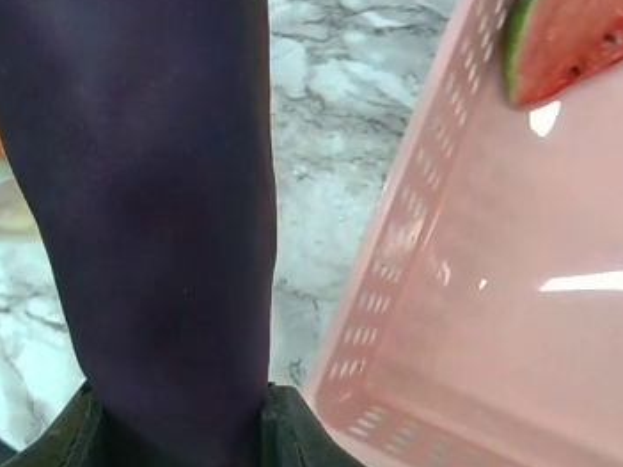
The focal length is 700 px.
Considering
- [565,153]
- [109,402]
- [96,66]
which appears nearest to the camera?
[96,66]

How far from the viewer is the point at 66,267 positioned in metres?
0.113

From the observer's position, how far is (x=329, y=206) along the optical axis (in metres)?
0.355

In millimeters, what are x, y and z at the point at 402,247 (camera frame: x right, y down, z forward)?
(38, 7, 306)

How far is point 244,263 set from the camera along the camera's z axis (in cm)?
11.9

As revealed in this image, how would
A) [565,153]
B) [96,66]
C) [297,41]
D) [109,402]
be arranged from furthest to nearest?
[297,41] → [565,153] → [109,402] → [96,66]

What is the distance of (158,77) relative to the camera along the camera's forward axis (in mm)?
100

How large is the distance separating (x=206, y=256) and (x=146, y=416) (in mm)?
32

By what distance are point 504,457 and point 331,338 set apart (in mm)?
118

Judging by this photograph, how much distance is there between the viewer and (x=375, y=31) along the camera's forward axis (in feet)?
1.183

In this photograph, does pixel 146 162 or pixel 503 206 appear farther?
pixel 503 206

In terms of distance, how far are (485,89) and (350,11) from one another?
0.080 m

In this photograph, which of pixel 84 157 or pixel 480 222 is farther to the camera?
pixel 480 222

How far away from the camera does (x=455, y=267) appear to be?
334 millimetres

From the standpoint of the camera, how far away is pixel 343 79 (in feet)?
1.185

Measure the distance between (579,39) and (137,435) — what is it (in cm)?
27.1

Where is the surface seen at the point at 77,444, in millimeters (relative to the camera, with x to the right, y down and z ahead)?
(-35, 31, 98)

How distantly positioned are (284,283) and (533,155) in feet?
0.428

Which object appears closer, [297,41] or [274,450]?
[274,450]

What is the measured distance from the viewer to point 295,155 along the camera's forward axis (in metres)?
0.363

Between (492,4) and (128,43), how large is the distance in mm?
235

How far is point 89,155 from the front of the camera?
10.2cm

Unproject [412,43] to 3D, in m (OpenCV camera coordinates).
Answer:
(0.048, -0.091, 0.355)
